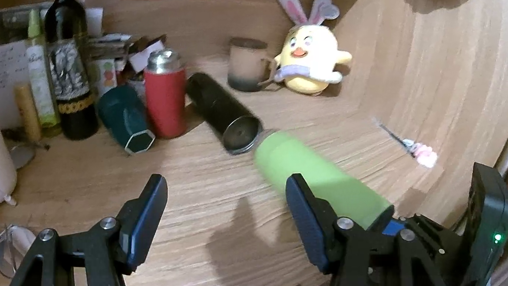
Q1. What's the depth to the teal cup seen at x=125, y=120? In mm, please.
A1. 285 millimetres

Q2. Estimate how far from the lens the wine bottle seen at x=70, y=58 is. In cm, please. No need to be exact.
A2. 25 centimetres

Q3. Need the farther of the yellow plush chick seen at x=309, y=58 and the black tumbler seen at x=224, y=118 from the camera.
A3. the yellow plush chick

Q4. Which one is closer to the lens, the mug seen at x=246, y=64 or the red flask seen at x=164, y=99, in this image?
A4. the red flask

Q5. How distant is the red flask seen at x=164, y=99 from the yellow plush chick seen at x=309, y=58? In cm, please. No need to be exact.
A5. 35 centimetres

